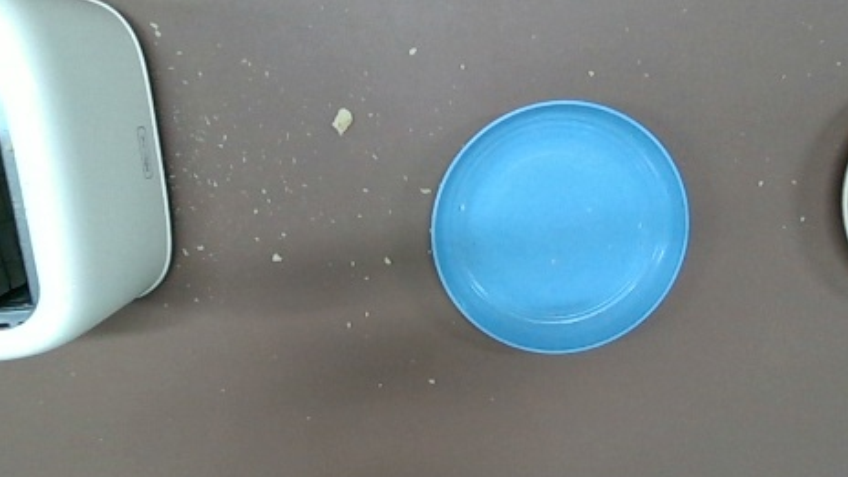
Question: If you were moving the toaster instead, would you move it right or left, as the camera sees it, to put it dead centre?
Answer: right

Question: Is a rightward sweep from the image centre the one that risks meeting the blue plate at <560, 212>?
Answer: yes

